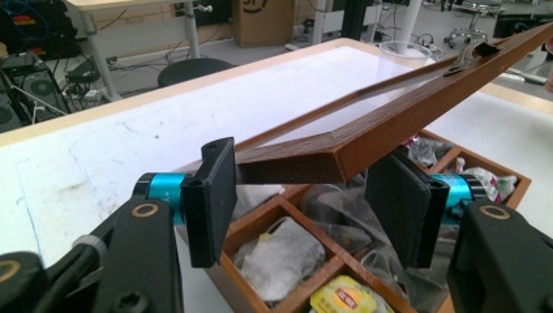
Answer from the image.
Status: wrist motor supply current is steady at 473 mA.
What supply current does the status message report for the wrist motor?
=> 473 mA
Are the camera and the spot at (167,210) separated by more than 0.17 meters?
=> No.
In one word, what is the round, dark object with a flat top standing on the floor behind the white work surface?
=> Stool
How far does the camera sit from the sachets at (281,251) (m)?
=> About 0.185 meters.
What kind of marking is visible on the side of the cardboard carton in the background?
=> Dark printed marking
Compute the depth of the spot at (163,63) in camera coordinates. In m, please.
=> About 2.360 meters.
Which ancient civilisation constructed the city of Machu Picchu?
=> The Inca
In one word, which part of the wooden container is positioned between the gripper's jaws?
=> Lid
